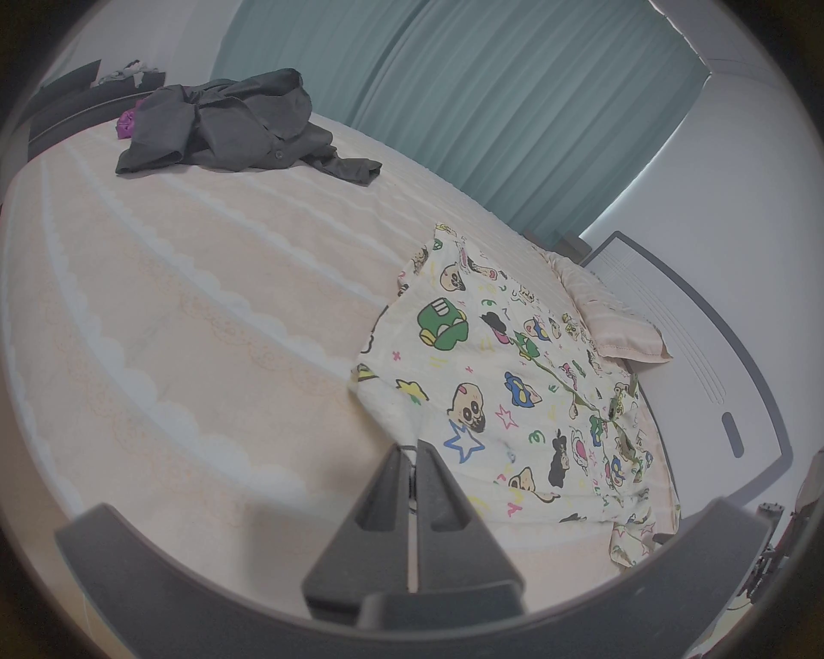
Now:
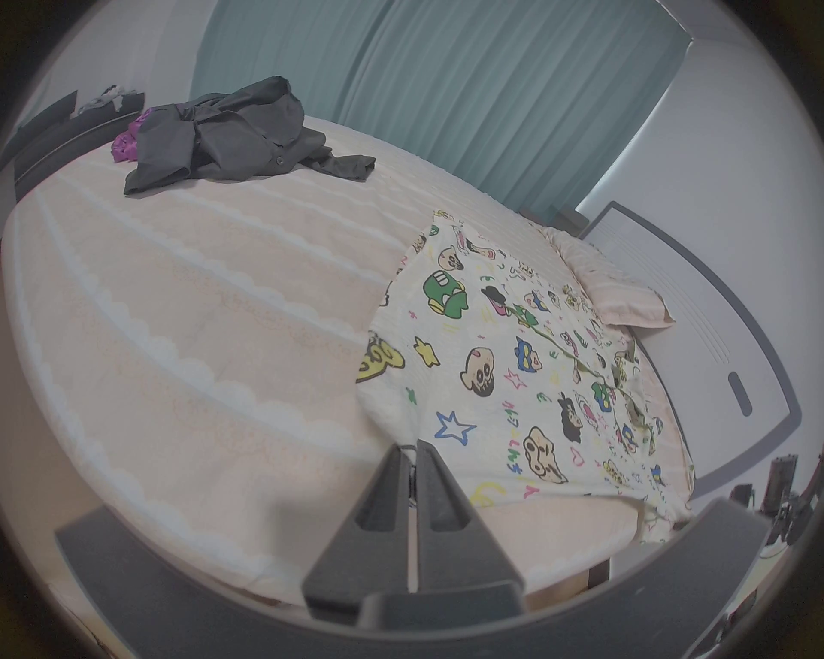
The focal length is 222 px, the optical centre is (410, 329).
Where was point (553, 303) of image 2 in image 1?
[553, 332]
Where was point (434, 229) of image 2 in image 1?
[438, 243]
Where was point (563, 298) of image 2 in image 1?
[563, 327]
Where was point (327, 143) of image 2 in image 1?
[333, 143]
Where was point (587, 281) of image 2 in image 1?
[586, 311]
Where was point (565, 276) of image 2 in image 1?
[565, 303]
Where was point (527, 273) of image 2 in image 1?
[527, 298]
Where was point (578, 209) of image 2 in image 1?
[582, 236]
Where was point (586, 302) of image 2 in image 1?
[585, 332]
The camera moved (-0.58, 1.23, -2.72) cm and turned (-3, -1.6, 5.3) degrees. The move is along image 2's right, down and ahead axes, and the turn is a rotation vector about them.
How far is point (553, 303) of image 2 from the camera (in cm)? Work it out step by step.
In image 1: (553, 332)
Lens distortion: too large to triangulate
Estimated depth ≈ 36.0 cm
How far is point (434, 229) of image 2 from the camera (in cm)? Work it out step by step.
In image 1: (438, 243)
Lens distortion: small
Without the rotation = (438, 243) rotated by (3, 1.6, -5.3) degrees = (436, 226)
Parallax in y = 226 − 229 = -3 px, too small to triangulate
Estimated depth ≈ 28.5 cm
